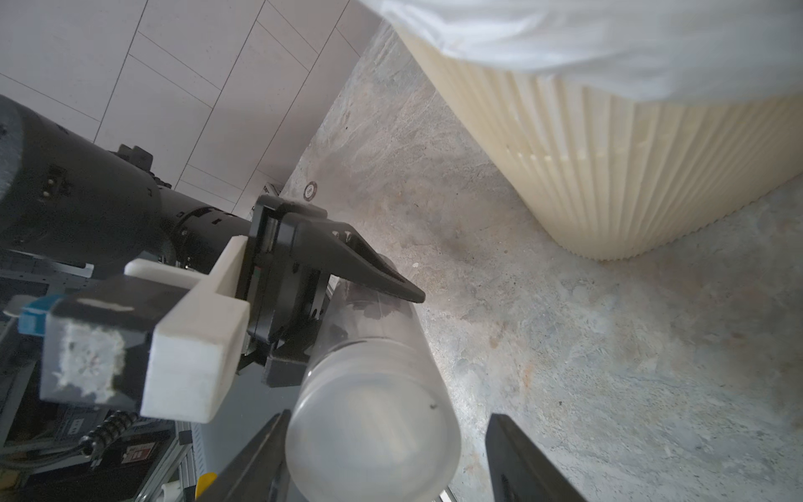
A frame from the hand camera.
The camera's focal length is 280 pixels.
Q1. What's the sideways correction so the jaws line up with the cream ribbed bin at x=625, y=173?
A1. 0.096 metres to the right, approximately.

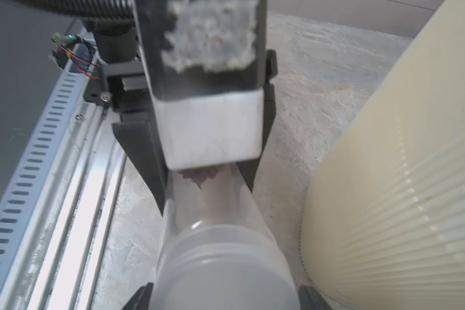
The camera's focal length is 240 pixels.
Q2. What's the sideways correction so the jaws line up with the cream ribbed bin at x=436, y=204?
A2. 0.123 metres to the right, approximately.

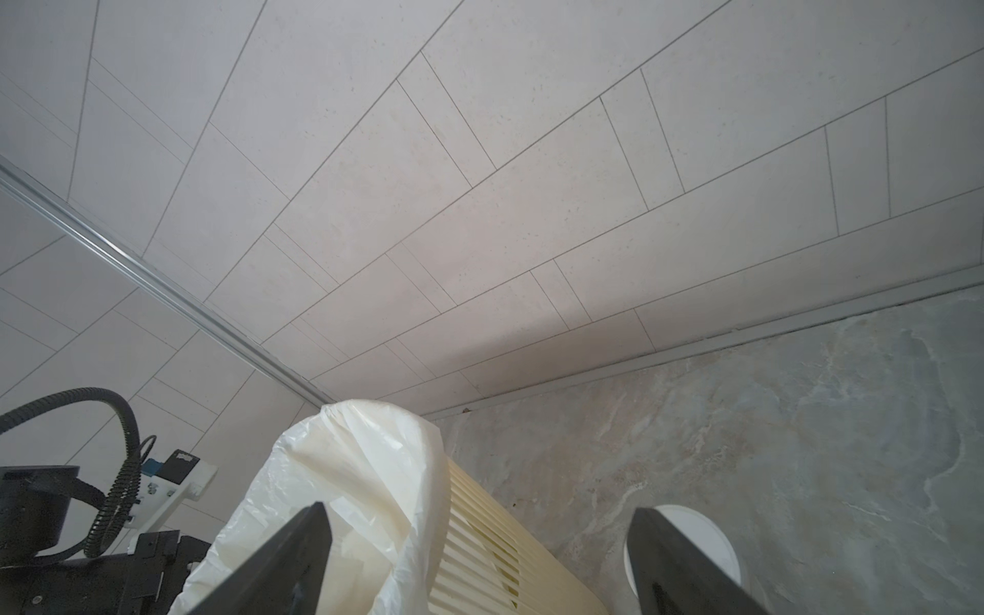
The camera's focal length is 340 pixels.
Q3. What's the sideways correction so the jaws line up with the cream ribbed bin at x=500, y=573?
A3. 0.013 metres to the right, approximately.

